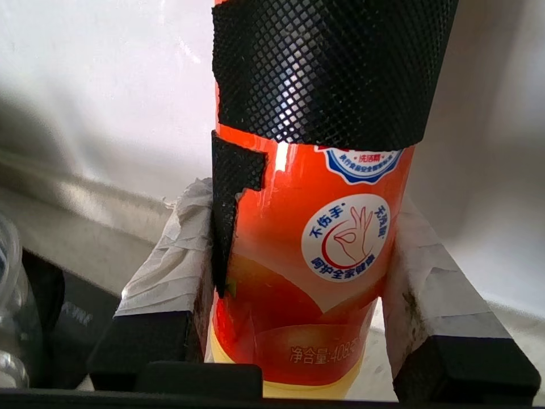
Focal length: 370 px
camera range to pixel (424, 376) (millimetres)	82
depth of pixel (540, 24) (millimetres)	124
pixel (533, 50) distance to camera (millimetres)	128
